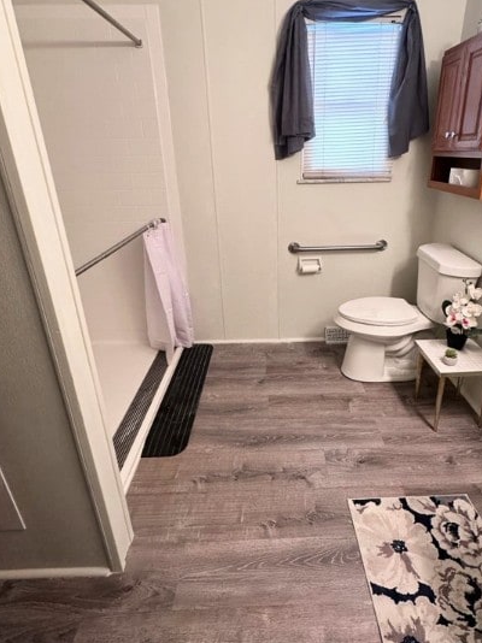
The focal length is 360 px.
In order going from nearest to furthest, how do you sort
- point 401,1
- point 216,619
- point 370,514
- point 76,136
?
1. point 216,619
2. point 370,514
3. point 401,1
4. point 76,136

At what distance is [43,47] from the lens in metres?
2.09

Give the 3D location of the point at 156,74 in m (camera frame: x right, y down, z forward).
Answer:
(-0.48, -1.45, 2.04)

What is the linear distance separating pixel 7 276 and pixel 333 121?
75.5 inches

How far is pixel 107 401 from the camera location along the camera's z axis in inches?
82.6

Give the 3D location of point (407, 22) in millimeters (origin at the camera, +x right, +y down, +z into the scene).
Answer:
(916, -1640, 1757)

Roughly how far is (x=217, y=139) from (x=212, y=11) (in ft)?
2.12

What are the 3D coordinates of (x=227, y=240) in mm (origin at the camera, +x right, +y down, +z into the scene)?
(-77, -554, 2377)

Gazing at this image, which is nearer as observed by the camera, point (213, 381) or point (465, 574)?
point (465, 574)

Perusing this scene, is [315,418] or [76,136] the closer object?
[315,418]

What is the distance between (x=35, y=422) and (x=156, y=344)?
1.43 meters

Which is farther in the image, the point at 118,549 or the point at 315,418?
the point at 315,418

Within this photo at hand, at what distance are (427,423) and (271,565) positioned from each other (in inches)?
40.5

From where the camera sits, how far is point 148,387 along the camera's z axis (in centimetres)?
221

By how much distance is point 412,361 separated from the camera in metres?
2.07

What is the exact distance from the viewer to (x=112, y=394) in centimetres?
215

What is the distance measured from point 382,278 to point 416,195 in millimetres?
583

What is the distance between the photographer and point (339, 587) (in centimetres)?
118

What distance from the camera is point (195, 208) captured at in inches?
91.7

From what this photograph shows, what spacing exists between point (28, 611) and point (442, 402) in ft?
6.35

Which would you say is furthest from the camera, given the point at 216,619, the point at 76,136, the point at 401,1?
the point at 76,136

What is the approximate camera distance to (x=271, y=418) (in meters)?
1.91

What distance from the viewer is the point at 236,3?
6.07 feet
